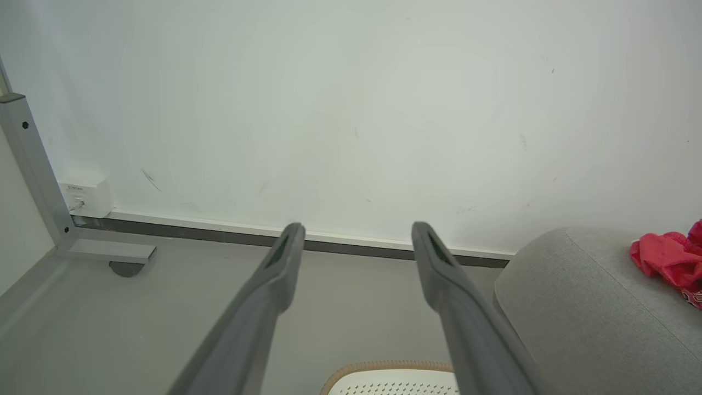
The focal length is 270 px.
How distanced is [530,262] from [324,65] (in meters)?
0.60

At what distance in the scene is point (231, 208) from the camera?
70.2 centimetres

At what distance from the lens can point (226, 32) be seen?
489 millimetres

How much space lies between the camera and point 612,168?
733 millimetres

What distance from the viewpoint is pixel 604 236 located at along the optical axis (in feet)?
1.69

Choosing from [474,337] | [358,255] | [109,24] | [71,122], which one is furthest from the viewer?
[358,255]

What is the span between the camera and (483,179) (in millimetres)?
722

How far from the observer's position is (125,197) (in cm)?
65.6

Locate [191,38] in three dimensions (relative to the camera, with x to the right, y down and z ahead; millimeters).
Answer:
(-302, -324, 489)

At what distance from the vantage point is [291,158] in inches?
25.22

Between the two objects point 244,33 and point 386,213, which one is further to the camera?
point 386,213

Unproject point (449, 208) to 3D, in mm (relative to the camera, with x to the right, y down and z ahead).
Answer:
(282, -2, 768)

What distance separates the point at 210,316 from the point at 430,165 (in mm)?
624

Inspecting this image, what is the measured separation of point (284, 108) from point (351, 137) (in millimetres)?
160

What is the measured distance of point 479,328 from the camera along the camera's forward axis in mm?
64

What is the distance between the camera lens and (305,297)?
0.67 m

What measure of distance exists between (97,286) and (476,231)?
0.99 m

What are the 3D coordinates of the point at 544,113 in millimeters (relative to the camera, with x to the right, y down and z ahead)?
(465, -232, 630)

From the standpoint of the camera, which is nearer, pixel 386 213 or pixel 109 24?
pixel 109 24

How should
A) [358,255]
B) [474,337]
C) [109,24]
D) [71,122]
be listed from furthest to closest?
[358,255], [71,122], [109,24], [474,337]

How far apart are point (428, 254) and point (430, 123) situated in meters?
0.60

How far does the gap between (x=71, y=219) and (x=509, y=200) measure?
1076 mm

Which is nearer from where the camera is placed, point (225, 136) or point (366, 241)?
point (225, 136)
